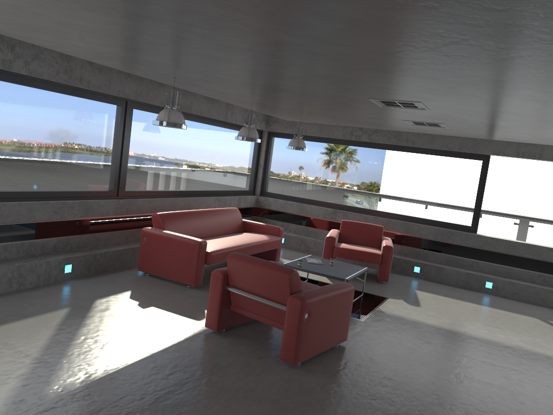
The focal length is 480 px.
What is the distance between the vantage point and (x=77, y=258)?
6214 millimetres

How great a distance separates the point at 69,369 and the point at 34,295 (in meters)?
1.91

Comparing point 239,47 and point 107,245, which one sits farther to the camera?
point 107,245

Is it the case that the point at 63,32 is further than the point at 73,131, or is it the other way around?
the point at 73,131

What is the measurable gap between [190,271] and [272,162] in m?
5.06

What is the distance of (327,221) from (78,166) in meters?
5.38

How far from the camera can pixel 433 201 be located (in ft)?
31.0

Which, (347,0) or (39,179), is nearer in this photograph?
(347,0)

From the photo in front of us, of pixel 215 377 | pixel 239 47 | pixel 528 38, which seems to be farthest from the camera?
pixel 215 377

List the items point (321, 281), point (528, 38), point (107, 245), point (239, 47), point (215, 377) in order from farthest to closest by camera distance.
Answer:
point (321, 281)
point (107, 245)
point (215, 377)
point (239, 47)
point (528, 38)

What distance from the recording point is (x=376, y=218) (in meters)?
9.78

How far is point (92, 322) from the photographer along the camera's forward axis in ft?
15.9

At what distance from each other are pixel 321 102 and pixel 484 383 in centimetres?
358

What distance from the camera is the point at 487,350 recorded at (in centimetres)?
557

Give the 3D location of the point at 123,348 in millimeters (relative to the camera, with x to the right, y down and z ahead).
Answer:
(-1391, 1283, 4352)

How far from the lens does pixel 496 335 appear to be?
6195 millimetres

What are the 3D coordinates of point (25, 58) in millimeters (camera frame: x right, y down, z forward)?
(-2870, -1705, 5468)

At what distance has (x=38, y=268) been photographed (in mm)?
5711

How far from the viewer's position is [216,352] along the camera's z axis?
14.9 ft

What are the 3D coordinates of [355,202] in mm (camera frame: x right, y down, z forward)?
(1678, -109, 10159)

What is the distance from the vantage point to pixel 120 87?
6809mm

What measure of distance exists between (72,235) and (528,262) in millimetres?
7597

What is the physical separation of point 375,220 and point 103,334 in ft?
21.1
